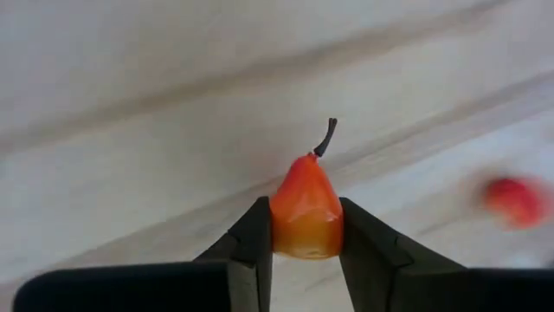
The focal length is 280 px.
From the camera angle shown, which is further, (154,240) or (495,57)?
(495,57)

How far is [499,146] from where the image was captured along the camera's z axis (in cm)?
17.2

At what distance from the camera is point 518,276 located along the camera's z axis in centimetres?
3.5

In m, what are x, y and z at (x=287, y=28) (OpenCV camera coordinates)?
(0.003, -0.047, 0.100)

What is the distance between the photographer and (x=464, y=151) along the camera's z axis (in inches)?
6.31

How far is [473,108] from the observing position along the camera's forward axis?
0.151 metres

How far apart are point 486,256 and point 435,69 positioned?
169 mm

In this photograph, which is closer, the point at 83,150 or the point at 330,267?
the point at 83,150

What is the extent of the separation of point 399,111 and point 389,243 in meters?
0.083

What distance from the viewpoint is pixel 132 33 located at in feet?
0.275

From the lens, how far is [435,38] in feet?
0.413

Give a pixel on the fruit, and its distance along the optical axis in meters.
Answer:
(306,215), 0.088 meters

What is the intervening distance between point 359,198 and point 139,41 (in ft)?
0.382

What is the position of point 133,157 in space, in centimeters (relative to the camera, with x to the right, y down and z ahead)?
(-5.0, -0.1, 9.6)

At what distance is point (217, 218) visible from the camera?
11.7cm

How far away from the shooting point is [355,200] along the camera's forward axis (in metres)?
0.142

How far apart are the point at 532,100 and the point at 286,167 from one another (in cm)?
16.2

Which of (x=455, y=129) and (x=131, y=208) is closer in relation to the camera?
(x=131, y=208)
